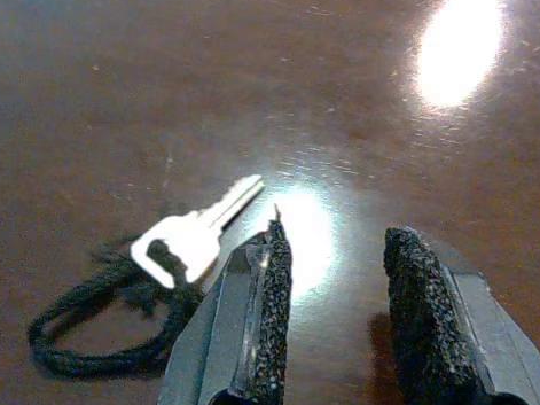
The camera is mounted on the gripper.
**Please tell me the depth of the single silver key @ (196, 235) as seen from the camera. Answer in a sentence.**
Relative to the camera, the single silver key @ (196, 235) sits at a depth of 14.8 centimeters.

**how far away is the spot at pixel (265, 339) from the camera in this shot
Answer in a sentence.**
The camera depth at the spot at pixel (265, 339) is 7.4 centimeters.

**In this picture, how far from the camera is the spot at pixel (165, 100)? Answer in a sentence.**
The camera depth at the spot at pixel (165, 100) is 18.8 centimeters.

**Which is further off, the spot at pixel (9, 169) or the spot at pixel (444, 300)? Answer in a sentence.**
Comparing the spot at pixel (444, 300) and the spot at pixel (9, 169), the more distant object is the spot at pixel (9, 169).

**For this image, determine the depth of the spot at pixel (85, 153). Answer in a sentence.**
The photo places the spot at pixel (85, 153) at a depth of 17.2 centimeters.

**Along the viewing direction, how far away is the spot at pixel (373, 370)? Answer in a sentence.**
The estimated depth of the spot at pixel (373, 370) from the camera is 12.4 centimeters.

